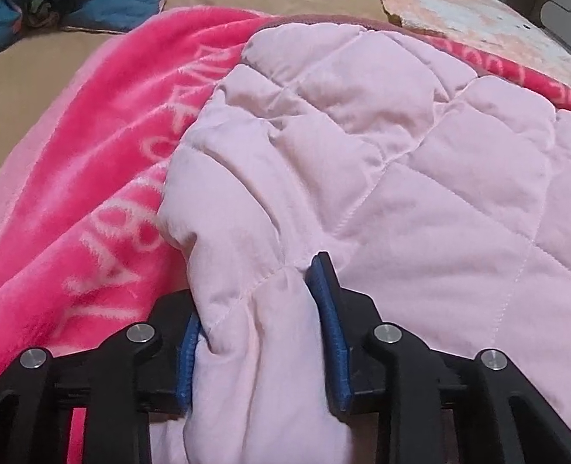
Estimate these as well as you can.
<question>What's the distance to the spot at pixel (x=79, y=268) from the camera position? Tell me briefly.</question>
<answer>Around 17 cm.</answer>
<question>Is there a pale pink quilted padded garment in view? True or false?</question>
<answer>True.</answer>
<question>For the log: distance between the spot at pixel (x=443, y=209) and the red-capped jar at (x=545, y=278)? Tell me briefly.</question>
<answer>I can't spot any red-capped jar.</answer>
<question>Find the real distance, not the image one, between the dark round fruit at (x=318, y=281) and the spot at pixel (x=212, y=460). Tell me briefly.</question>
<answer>I'd need a view that shows the dark round fruit, and this one doesn't.</answer>
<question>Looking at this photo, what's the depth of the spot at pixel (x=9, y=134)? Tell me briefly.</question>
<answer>Its depth is about 26 cm.</answer>
